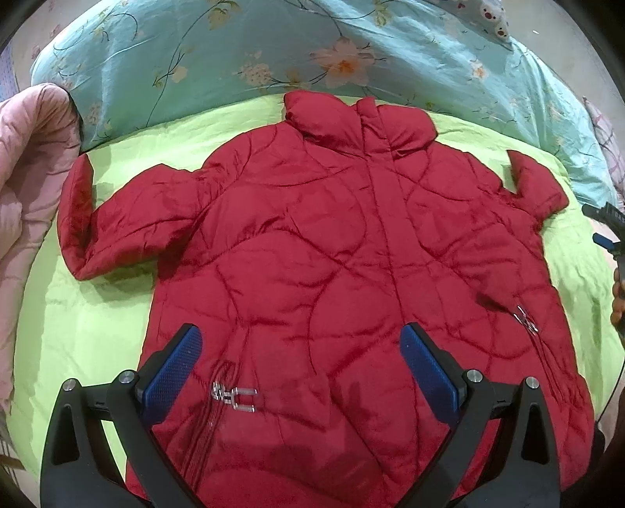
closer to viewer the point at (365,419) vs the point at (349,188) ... the point at (365,419)
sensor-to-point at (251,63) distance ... 0.30 m
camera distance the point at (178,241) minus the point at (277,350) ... 0.04 m
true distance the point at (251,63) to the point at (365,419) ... 0.48 m
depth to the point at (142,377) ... 0.06 m
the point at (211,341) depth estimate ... 0.18 m
